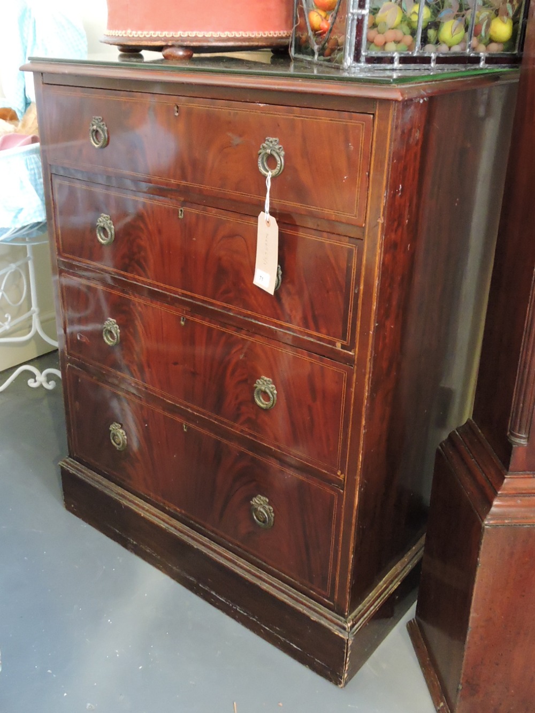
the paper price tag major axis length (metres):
0.12
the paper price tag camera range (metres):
1.62
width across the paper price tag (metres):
0.03
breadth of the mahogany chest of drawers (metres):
0.70
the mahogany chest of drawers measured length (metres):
0.99
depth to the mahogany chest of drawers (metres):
1.73
